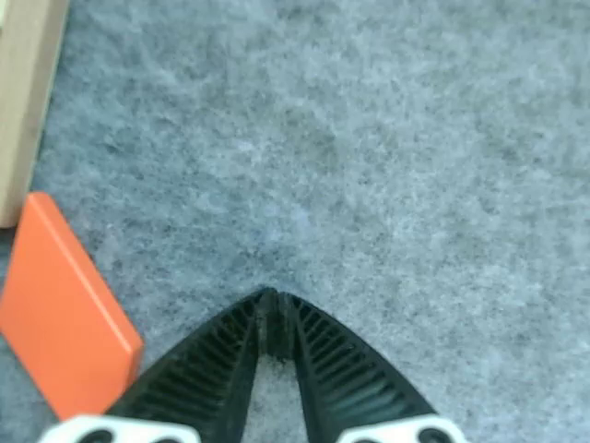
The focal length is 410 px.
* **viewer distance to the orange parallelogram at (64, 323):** 4.5 inches
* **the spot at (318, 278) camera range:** 5.4 inches
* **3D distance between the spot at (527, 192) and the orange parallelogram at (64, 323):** 5.7 inches
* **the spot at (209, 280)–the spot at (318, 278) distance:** 1.4 inches
